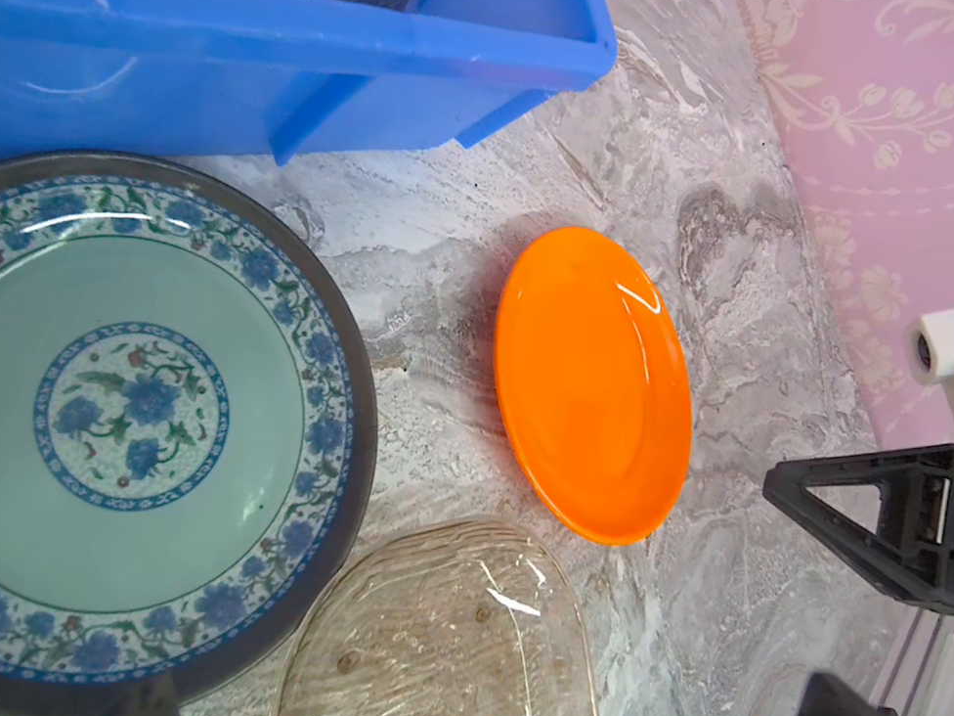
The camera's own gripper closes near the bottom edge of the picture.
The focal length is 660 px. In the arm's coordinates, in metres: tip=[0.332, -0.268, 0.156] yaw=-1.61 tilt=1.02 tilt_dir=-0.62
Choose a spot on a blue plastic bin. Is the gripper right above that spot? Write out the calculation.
Blue plastic bin: at (33, 34)
Going straight down, the gripper lands at: (175, 641)
Offset right in the image ≈ -0.068 m
Offset up in the image ≈ 0.106 m
Image right, in the arm's axes = (cos(yaw), sin(yaw)) = (cos(-1.61), sin(-1.61)) = (-0.039, -0.999)
Image up, in the arm's axes = (-sin(yaw), cos(yaw)) = (0.999, -0.039)
Move = offset right * image right + offset up * image up = -0.068 * (-0.039, -0.999) + 0.106 * (0.999, -0.039) = (0.109, 0.064) m
Goal = tip + move = (0.332, -0.268) + (0.109, 0.064) = (0.441, -0.204) m
Length of the move = sqrt(0.109^2 + 0.064^2) = 0.126 m
Lined up (within 0.02 m)? 0.126 >= 0.02, so no
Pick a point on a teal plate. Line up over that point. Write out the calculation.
Teal plate: at (73, 433)
Going straight down, the gripper lands at: (175, 641)
Offset right in the image ≈ -0.034 m
Offset up in the image ≈ 0.053 m
Image right, in the arm's axes = (cos(yaw), sin(yaw)) = (cos(-1.61), sin(-1.61)) = (-0.039, -0.999)
Image up, in the arm's axes = (-sin(yaw), cos(yaw)) = (0.999, -0.039)
Move = offset right * image right + offset up * image up = -0.034 * (-0.039, -0.999) + 0.053 * (0.999, -0.039) = (0.054, 0.032) m
Goal = tip + move = (0.332, -0.268) + (0.054, 0.032) = (0.386, -0.236) m
Length of the move = sqrt(0.054^2 + 0.032^2) = 0.063 m
Lined up before moving (within 0.02 m)? 0.063 >= 0.02, so no
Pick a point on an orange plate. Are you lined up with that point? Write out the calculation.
Orange plate: at (587, 352)
Going straight down, the gripper lands at: (175, 641)
Offset right in the image ≈ 0.192 m
Offset up in the image ≈ 0.122 m
Image right, in the arm's axes = (cos(yaw), sin(yaw)) = (cos(-1.61), sin(-1.61)) = (-0.039, -0.999)
Image up, in the arm's axes = (-sin(yaw), cos(yaw)) = (0.999, -0.039)
Move = offset right * image right + offset up * image up = 0.192 * (-0.039, -0.999) + 0.122 * (0.999, -0.039) = (0.114, -0.197) m
Goal = tip + move = (0.332, -0.268) + (0.114, -0.197) = (0.446, -0.465) m
Length of the move = sqrt(0.114^2 + (-0.197)^2) = 0.228 m
Lined up (within 0.02 m)? 0.228 >= 0.02, so no
